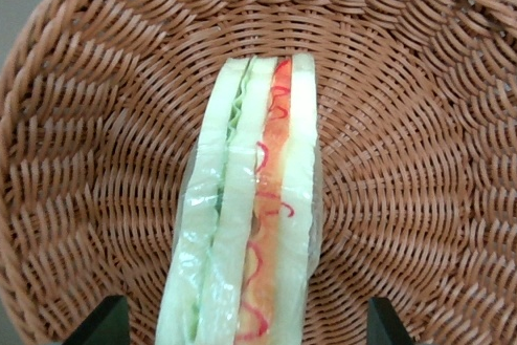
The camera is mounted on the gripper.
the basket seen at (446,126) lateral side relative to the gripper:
right
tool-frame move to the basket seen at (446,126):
right 10.5 cm, up 6.7 cm, forward 7.4 cm
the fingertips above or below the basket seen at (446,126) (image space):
below
